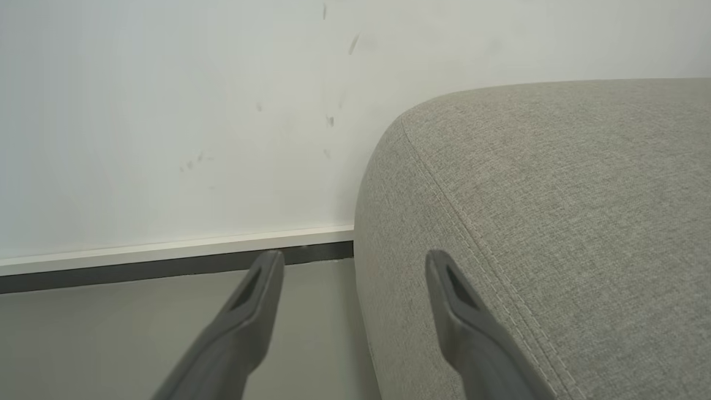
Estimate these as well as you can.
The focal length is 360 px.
How much is the distance from the wall seen at [118, 92] to the spot at [625, 257], in cm? Round it. Just the number.
Answer:
49
What's farther from the viewpoint: the wall seen at [118, 92] or the spot at [601, 150]?
Answer:
wall seen at [118, 92]
What's the camera's distance to the spot at [528, 379], in cm? Round it. Just the number.
Answer:
6
What's the distance from my viewpoint to the spot at [625, 257], in cm? Round it. Just the number.
Answer:
15
